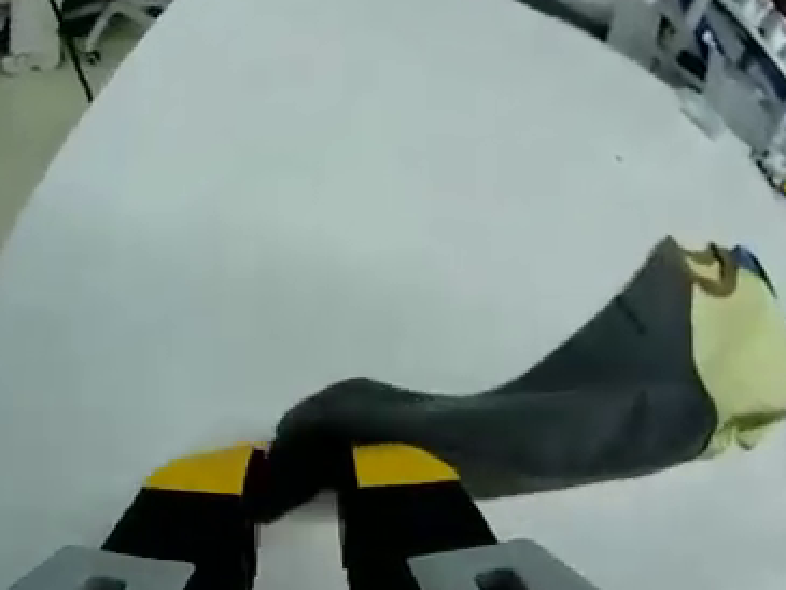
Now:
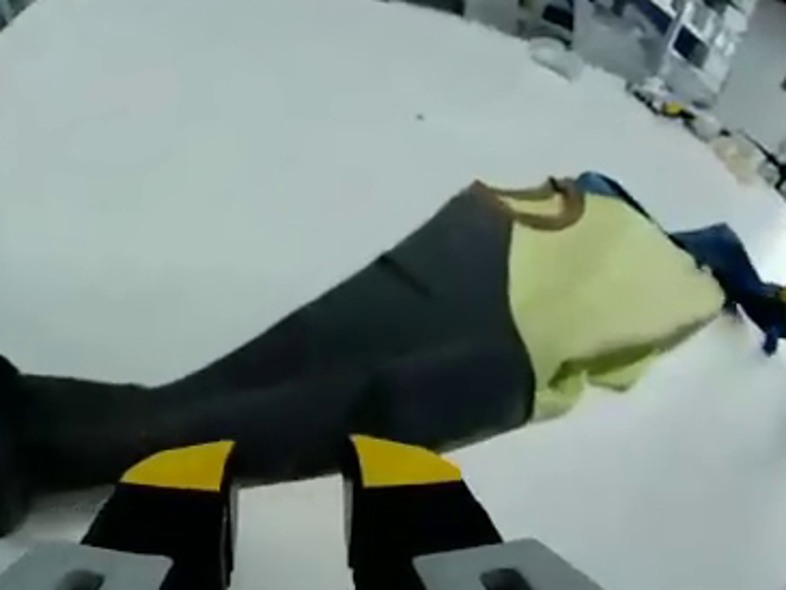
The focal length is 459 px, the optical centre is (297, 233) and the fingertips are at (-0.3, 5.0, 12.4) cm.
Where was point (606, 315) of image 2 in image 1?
[751, 383]
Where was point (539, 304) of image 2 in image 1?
[712, 364]
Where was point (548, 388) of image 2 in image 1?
[717, 434]
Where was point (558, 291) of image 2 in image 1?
[723, 355]
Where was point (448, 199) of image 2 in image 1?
[651, 250]
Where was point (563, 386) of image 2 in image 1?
[721, 436]
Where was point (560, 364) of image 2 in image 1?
[729, 417]
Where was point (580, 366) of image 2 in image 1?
[733, 422]
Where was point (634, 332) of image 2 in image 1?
[767, 402]
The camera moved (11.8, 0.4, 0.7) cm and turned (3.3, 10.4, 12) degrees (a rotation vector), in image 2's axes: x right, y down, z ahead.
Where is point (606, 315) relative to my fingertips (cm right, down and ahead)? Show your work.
In image 1: (751, 383)
Lens distortion: too large to triangulate
Depth ≈ 25.1 cm
Right of the camera ≈ 20.6 cm
Down from the camera ≈ 5.5 cm
Offset = (right, down, depth) - fingertips = (20.6, 5.5, 25.1) - (-0.3, 5.0, 12.4) = (20.9, 0.5, 12.7) cm
Between the fingers? no
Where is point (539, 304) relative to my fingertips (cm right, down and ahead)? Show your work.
In image 1: (712, 364)
Lens distortion: too large to triangulate
Depth ≈ 26.2 cm
Right of the camera ≈ 15.5 cm
Down from the camera ≈ 4.6 cm
Offset = (right, down, depth) - fingertips = (15.5, 4.6, 26.2) - (-0.3, 5.0, 12.4) = (15.8, -0.4, 13.8) cm
Between the fingers? no
